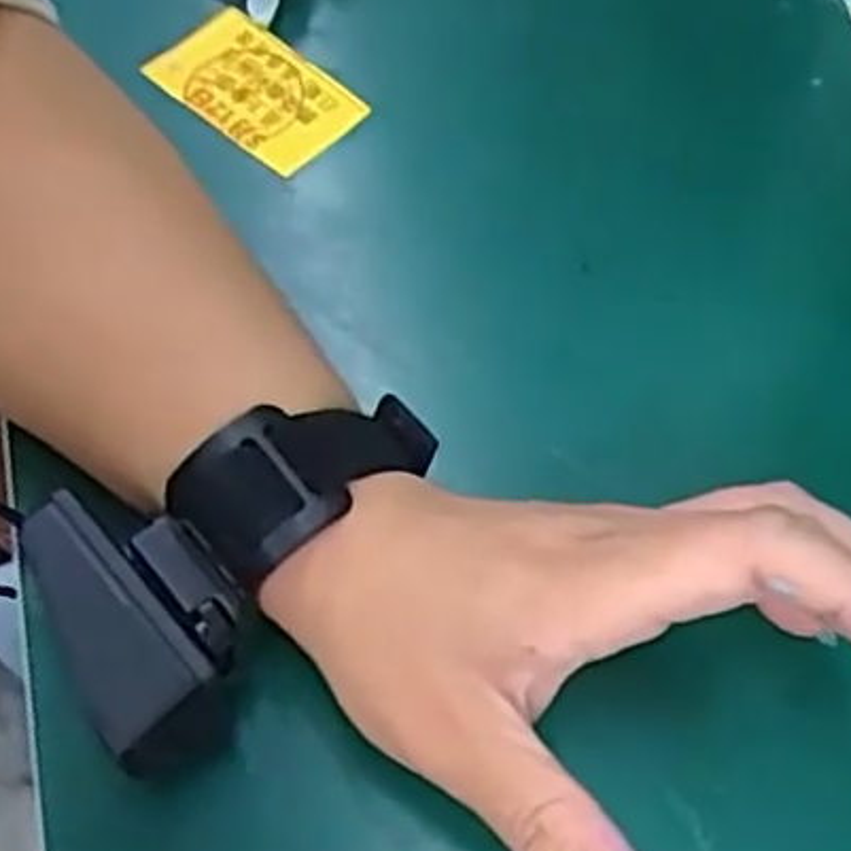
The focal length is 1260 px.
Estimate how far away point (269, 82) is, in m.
0.413
